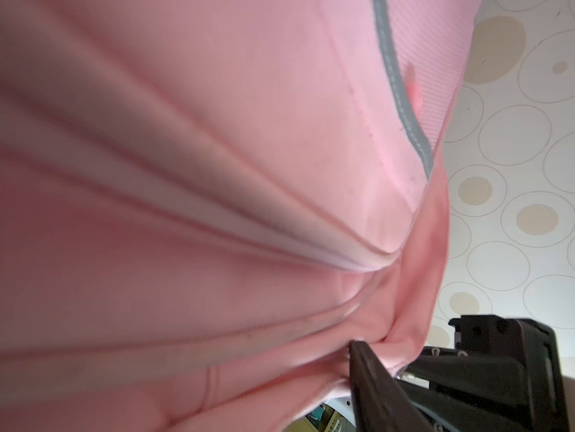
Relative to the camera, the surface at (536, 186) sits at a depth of 0.46 m.
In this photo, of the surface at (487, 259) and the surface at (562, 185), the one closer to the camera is the surface at (562, 185).
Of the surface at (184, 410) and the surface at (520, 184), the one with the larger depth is the surface at (520, 184).
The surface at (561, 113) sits 0.42 m from the camera.
